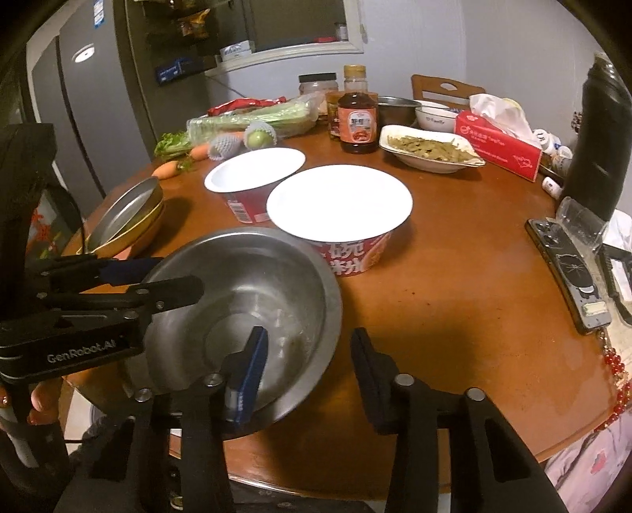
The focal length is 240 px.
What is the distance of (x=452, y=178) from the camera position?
290 millimetres

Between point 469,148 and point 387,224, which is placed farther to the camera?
point 469,148

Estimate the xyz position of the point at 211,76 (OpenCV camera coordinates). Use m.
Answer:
(-0.602, -1.159, 1.025)

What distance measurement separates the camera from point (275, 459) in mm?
106

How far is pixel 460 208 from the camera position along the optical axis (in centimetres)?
24.0

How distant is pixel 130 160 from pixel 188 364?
3.675 feet

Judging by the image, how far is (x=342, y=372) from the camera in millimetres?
140

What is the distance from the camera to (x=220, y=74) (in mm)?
1023

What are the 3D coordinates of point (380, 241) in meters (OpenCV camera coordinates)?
(0.048, -0.020, 0.165)

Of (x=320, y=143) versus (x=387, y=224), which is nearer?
(x=387, y=224)

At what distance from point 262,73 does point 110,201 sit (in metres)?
1.164

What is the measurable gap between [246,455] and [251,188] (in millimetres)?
205

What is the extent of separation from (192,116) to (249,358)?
1.425 meters

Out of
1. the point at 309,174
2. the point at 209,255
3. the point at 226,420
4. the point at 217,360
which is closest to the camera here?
the point at 226,420

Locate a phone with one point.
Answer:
[568,272]

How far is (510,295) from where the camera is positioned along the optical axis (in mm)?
156

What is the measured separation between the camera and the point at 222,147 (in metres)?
0.393

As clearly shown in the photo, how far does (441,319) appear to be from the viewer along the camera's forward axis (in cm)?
15.4
